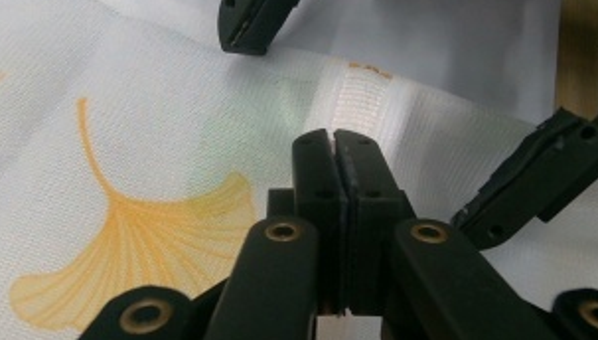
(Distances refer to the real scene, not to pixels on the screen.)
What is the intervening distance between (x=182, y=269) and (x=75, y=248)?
2.5 cm

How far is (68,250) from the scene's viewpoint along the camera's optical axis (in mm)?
100

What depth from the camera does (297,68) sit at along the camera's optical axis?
130 millimetres

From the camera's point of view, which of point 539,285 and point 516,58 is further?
point 516,58

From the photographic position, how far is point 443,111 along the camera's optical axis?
12.3 cm

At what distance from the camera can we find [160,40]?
0.13m

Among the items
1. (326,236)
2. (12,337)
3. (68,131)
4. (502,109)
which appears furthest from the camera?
(502,109)

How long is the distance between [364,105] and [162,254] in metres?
0.07

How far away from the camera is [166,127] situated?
11.8 cm

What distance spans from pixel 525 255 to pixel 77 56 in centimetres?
13.7

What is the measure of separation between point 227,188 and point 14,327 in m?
0.06

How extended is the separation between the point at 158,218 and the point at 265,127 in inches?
1.51

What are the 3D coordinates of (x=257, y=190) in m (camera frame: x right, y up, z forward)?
(-0.011, -0.005, 0.113)

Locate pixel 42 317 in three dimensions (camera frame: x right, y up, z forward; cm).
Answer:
(-5.6, -3.2, 9.3)

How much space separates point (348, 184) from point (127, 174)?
63 millimetres

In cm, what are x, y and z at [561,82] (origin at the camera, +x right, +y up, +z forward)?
(9.0, 3.0, 14.5)

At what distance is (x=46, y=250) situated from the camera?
99mm

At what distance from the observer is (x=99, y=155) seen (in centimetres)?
11.1

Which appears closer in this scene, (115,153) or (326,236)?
(326,236)

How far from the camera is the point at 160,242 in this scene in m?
0.10

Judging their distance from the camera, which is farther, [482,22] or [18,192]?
[482,22]

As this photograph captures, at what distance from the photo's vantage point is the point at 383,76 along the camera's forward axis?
0.12 meters

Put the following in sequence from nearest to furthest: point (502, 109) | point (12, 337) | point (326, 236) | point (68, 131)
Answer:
point (326, 236) → point (12, 337) → point (68, 131) → point (502, 109)
